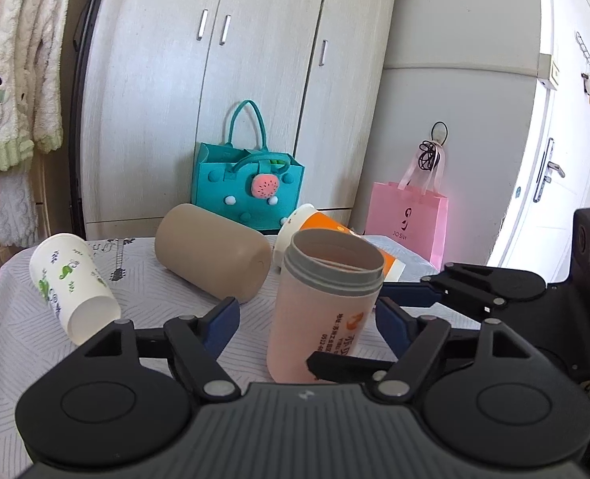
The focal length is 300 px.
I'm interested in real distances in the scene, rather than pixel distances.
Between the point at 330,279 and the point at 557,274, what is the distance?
5.683 feet

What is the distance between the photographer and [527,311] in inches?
5.12

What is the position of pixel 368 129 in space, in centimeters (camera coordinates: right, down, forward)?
(30.4, -45.4, 114.5)

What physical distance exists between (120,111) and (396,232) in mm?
956

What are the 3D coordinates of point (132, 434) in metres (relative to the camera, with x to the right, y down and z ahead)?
(-0.032, 0.038, 0.042)

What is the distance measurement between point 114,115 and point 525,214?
1255 millimetres

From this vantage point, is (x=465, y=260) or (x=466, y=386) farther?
(x=465, y=260)

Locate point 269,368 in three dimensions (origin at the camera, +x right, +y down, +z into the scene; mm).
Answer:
(-19, 94, 202)

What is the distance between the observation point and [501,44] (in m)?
0.59

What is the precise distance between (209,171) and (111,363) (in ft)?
2.23

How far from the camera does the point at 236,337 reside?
243 mm

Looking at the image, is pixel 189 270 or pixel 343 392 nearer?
pixel 343 392

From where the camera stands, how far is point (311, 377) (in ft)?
0.59

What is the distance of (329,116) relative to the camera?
101.8 centimetres

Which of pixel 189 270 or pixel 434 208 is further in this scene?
pixel 434 208

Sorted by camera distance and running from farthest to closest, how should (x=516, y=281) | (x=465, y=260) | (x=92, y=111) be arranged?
(x=465, y=260), (x=92, y=111), (x=516, y=281)

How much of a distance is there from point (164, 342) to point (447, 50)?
3.743ft

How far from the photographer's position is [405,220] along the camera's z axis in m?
0.95

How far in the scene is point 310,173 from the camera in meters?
1.09

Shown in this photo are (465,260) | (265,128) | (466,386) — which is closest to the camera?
(466,386)

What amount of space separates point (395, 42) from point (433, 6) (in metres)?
0.25

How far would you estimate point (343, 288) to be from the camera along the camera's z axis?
0.494 ft

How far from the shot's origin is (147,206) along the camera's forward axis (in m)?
0.83
